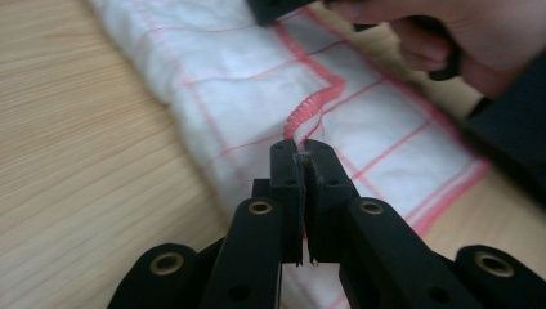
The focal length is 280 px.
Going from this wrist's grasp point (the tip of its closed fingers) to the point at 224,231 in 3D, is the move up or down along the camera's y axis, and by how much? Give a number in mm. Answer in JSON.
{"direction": "down", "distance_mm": 30}

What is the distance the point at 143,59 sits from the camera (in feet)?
0.553

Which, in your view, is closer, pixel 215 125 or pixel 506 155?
pixel 215 125

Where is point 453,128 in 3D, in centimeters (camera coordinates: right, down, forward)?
(13.5, -2.0, 20.8)

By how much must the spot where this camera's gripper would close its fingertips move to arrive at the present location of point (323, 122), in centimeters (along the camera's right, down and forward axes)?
(2.3, -2.8, 6.9)

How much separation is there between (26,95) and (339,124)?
18.1cm

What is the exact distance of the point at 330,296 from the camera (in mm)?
106

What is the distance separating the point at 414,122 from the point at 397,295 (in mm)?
180

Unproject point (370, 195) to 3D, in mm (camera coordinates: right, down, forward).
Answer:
(56, 23, 162)

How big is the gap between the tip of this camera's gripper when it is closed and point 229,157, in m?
0.042

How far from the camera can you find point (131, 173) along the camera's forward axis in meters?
0.140

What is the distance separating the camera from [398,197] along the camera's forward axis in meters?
0.166

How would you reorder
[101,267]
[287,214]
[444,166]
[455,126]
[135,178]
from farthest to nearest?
[455,126], [444,166], [135,178], [101,267], [287,214]

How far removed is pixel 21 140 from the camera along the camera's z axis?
13.7 cm

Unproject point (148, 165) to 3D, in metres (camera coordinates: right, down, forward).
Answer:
(-0.064, 0.006, 0.144)

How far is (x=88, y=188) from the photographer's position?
0.433ft

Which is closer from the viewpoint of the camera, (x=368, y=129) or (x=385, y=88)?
(x=368, y=129)

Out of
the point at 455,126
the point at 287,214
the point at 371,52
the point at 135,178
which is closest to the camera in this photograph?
the point at 287,214

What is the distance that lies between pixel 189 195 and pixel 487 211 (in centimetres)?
18.1

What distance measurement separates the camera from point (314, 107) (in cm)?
17.5

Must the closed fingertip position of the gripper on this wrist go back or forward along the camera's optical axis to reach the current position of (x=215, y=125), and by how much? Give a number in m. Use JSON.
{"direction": "forward", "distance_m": 0.038}

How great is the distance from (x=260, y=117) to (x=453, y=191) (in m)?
0.132

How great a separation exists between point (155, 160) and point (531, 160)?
217 mm

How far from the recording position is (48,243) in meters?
0.117

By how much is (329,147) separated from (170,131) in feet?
0.309

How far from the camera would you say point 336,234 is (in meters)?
0.080

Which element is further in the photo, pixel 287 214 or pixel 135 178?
pixel 135 178
